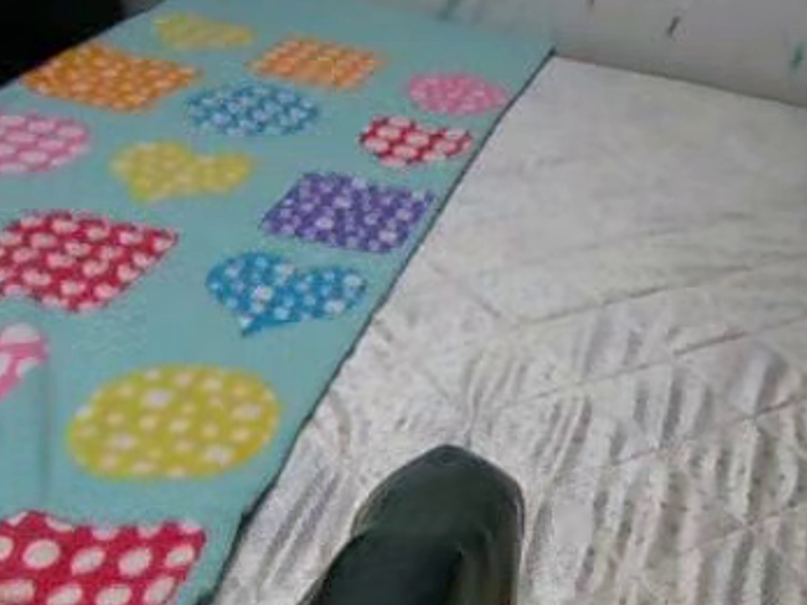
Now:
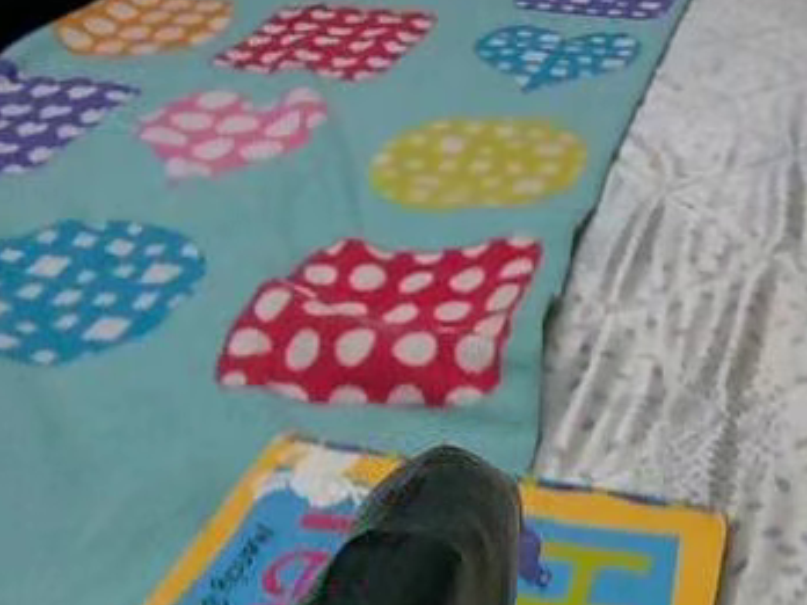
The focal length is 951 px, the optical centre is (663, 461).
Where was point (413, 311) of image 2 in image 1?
[77, 595]
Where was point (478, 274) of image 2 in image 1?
[145, 559]
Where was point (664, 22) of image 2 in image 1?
[396, 257]
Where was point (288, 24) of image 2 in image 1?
[26, 234]
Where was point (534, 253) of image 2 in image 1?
[198, 542]
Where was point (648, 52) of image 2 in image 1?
[371, 293]
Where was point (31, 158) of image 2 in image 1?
out of view
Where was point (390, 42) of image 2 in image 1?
[124, 267]
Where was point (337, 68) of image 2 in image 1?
[64, 296]
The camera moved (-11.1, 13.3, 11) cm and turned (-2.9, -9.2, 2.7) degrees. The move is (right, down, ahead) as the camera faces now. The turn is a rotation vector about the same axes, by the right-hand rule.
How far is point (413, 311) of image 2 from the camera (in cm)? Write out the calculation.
Same point in image 1: (77, 595)
Lens distortion: small
Without the rotation = (77, 595) rotated by (2.9, 9.2, -2.7) degrees = (278, 559)
Disparity in y = 559 − 311 = 248 px
Pixels from centre = 559 − 461 = 98 px
Depth = (focal length × move down − pixels from centre × move ahead) / disparity = (951 × 13.3 − 98 × 11) / 248 = (12648.3 − 1078) / 248 = 11570.3 / 248 = 46.7 cm
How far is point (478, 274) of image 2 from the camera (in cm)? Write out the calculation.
Same point in image 1: (145, 559)
Lens distortion: small
Without the rotation = (145, 559) rotated by (2.9, 9.2, -2.7) degrees = (334, 525)
Disparity in y = 525 − 274 = 251 px
Pixels from centre = 525 − 461 = 64 px
Depth = (focal length × move down − pixels from centre × move ahead) / disparity = (951 × 13.3 − 64 × 11) / 251 = (12648.3 − 704) / 251 = 11944.3 / 251 = 47.6 cm
